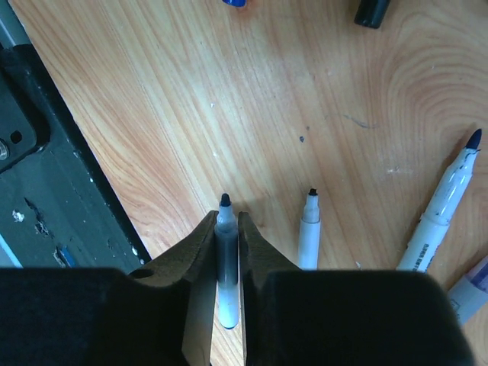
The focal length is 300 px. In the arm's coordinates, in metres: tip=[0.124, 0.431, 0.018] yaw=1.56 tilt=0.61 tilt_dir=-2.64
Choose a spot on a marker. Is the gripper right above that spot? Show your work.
Marker: pixel (431, 230)
Spot straight below the gripper: (232, 215)
Offset right in the image ≈ 0.086 m
Offset up in the image ≈ 0.013 m (as if seen from straight overhead; perspective puts the point's pixel below the landing spot)
Image right, in the arm's axes = (cos(yaw), sin(yaw)) = (cos(1.56), sin(1.56)) = (0.011, 1.000)
Image up, in the arm's axes = (-sin(yaw), cos(yaw)) = (-1.000, 0.011)
Move = offset right * image right + offset up * image up = 0.086 * (0.011, 1.000) + 0.013 * (-1.000, 0.011) = (-0.012, 0.086) m
New position = tip + move = (0.124, 0.431) + (-0.012, 0.086) = (0.112, 0.517) m
Length of the move = sqrt((-0.012)^2 + 0.086^2) = 0.087 m
Lined up (within 0.02 m)? 0.087 >= 0.02, so no
